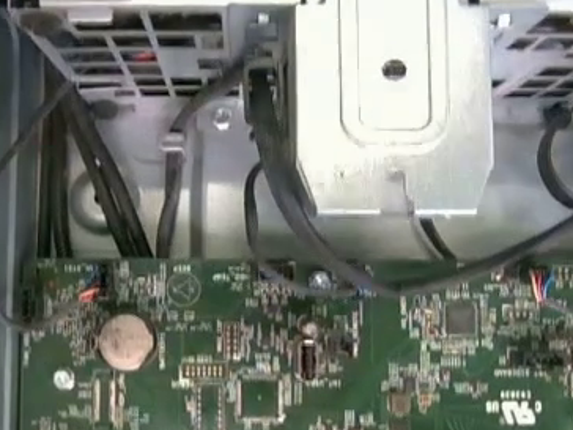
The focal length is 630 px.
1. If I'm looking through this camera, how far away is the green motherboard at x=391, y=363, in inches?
9.1
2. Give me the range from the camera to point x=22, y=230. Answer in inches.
8.9
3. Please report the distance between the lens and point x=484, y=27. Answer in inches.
6.3
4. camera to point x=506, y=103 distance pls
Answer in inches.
10.0
